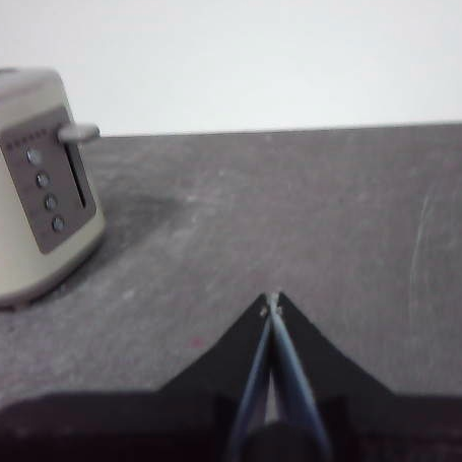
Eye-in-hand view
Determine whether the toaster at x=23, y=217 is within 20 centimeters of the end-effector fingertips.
No
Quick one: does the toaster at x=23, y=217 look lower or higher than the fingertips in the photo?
Higher
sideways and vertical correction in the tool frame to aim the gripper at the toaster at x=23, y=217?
19.6 centimeters to the left, 6.0 centimeters down
